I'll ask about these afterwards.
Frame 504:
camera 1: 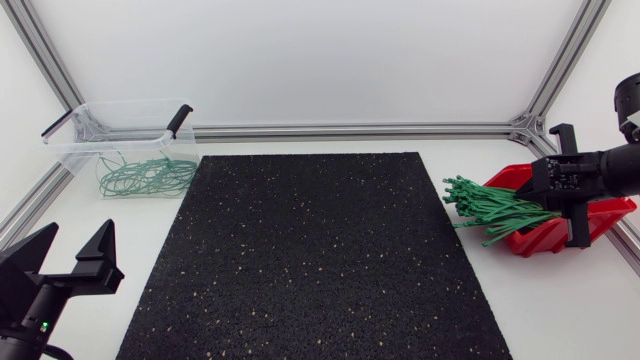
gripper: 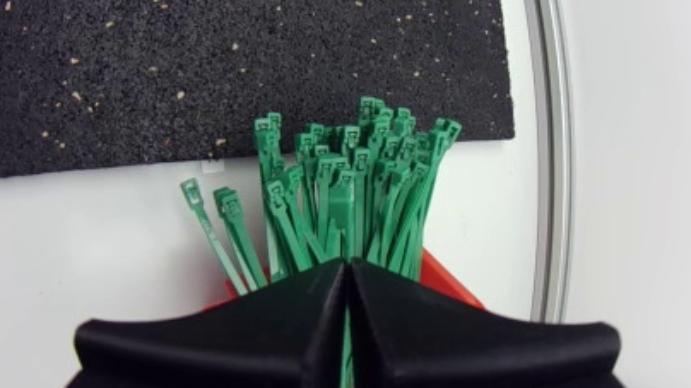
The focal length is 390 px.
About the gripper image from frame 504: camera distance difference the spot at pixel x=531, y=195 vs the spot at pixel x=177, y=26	24.8 cm
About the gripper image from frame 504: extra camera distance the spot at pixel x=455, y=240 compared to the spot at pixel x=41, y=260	19.2 cm
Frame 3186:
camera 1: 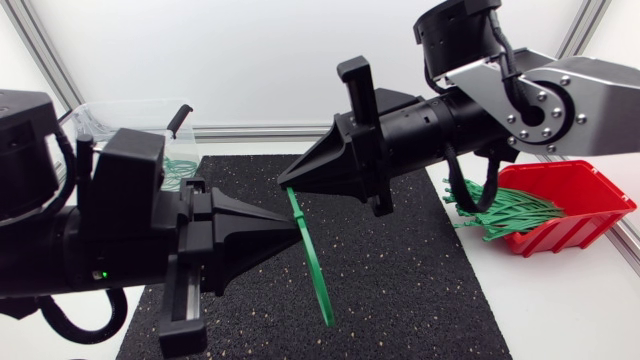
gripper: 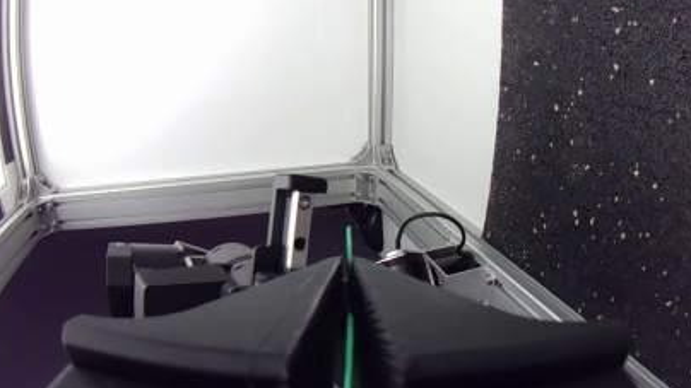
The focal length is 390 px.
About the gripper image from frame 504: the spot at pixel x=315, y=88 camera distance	26.0 cm
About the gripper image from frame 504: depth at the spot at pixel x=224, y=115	22.8 cm
